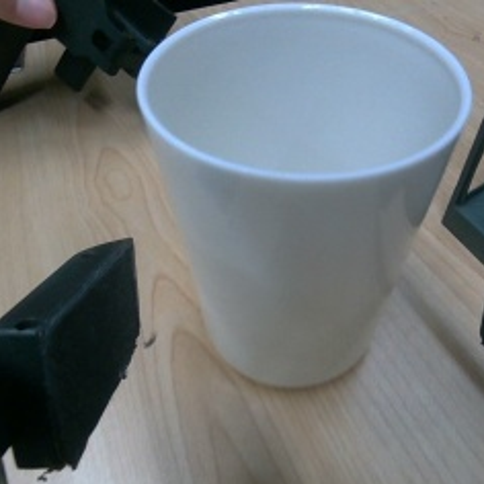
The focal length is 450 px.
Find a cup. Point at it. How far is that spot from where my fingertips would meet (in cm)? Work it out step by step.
Where the fingertips would meet: pixel (301, 271), depth ≈ 11.2 cm
Cup: pixel (304, 97), depth ≈ 13.8 cm
Ahead = object depth - fingertip depth = 13.8 - 11.2 = 2.6 cm
Right of the fingertips ≈ 0.3 cm
Down from the fingertips ≈ -5.2 cm
Straight-line distance = sqrt(ahead^2 + right^2 + down^2) = sqrt(2.6^2 + 0.3^2 + (-5.2)^2) = 5.8 cm
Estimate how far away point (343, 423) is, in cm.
14.9
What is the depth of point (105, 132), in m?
0.258
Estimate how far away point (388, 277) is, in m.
0.116
